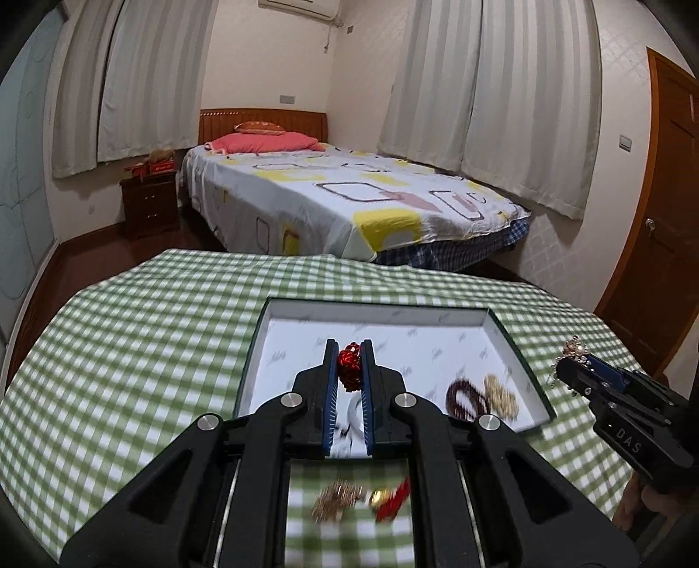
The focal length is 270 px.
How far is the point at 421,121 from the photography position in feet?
5.625

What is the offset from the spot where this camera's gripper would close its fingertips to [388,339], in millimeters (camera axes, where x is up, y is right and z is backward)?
(-42, 52, -223)

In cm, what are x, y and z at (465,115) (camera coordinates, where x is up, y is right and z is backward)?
(116.2, 80.2, -148.9)

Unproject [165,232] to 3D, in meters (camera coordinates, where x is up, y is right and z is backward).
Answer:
(0.385, -1.435, -1.712)

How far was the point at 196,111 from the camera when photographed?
1616mm

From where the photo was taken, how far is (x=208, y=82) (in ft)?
5.362

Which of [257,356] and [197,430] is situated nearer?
[197,430]

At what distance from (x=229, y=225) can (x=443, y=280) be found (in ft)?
3.170

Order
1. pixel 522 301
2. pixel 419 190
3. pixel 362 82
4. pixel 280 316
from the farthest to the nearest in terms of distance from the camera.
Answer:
1. pixel 362 82
2. pixel 419 190
3. pixel 522 301
4. pixel 280 316

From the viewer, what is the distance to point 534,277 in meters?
1.530

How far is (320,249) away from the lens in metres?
0.651

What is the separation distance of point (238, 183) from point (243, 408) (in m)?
0.992

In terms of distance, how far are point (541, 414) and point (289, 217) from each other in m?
0.710

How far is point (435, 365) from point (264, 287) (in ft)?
0.934

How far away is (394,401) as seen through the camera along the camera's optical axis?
0.074m

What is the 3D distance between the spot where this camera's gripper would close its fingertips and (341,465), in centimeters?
14.8

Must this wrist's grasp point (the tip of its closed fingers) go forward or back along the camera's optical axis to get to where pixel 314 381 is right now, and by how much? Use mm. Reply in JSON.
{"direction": "back", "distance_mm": 43}

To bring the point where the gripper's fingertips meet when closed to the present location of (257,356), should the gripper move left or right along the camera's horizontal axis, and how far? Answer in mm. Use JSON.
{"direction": "left", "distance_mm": 105}

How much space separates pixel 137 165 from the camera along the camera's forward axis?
1384 mm

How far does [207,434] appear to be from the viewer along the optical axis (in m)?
0.056

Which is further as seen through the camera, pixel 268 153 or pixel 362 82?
pixel 362 82

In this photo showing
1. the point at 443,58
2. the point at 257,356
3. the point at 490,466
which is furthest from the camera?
the point at 443,58

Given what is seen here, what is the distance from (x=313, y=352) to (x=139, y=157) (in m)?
2.325

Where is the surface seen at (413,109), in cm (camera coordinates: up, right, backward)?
(135.7, 49.5, -177.2)

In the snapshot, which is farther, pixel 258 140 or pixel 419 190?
pixel 258 140

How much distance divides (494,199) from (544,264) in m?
0.599

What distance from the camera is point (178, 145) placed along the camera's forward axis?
168.5 cm
